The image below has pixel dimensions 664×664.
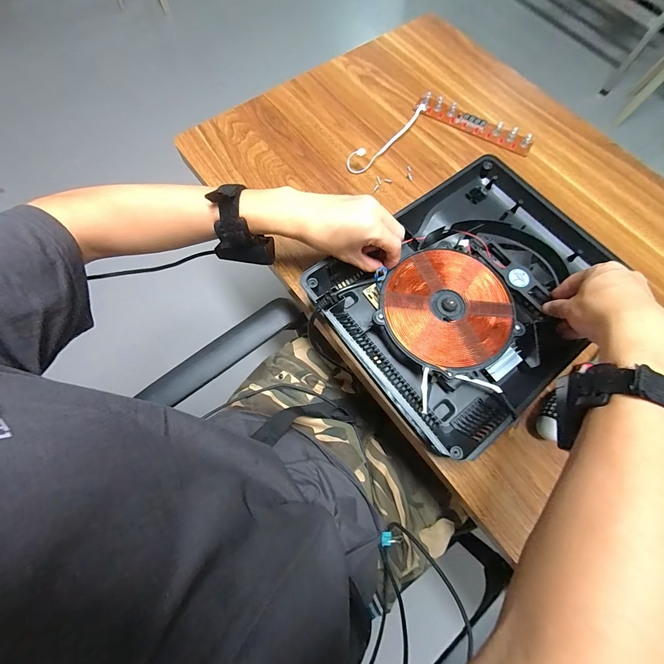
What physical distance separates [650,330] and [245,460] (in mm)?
397

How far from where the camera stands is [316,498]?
0.419m

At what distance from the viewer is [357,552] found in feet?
1.366

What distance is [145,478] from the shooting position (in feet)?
0.864

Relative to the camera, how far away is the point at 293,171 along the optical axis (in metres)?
0.512

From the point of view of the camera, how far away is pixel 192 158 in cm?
52.2

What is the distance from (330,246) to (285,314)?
0.197 metres

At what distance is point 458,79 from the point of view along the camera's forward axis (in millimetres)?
590

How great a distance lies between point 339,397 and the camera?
1.875ft

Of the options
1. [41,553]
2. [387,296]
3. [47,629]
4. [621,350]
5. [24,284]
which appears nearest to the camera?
[47,629]

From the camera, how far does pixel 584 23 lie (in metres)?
1.775

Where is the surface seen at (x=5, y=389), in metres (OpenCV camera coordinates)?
(-0.241, 0.043, 0.235)

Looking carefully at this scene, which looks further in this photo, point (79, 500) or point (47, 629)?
point (79, 500)

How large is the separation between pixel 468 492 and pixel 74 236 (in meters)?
0.497

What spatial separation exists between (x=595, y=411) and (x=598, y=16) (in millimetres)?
2622

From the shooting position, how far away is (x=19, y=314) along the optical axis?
10.84 inches

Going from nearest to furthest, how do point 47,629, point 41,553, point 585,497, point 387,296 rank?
point 47,629, point 41,553, point 585,497, point 387,296

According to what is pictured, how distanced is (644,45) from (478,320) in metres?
2.326

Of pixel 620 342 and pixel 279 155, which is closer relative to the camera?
pixel 620 342

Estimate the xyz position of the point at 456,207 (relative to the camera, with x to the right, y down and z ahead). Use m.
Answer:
(0.181, -0.180, 0.461)

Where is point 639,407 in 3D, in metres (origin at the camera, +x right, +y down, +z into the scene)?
(0.205, 0.050, 0.212)

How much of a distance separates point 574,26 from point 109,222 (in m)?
2.716

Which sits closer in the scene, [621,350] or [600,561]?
[600,561]
